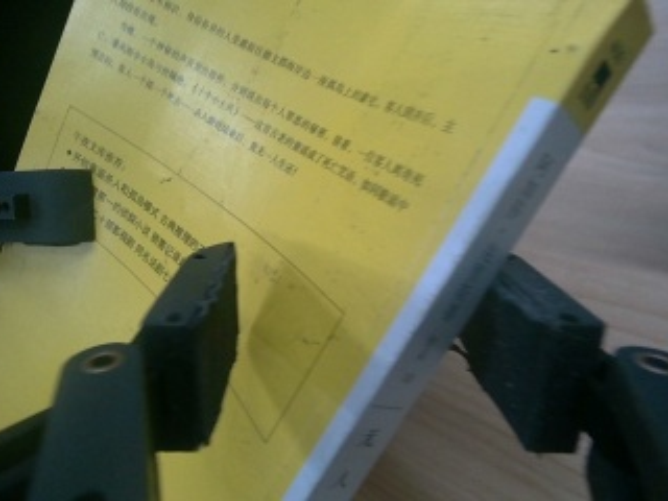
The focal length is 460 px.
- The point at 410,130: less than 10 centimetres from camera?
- yes
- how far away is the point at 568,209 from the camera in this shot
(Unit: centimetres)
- 21.8 centimetres
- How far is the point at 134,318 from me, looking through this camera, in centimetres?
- 11.2 centimetres
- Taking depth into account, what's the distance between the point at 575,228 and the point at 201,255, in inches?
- 7.2 inches
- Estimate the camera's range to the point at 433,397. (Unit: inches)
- 6.9 inches
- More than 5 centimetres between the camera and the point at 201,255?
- yes
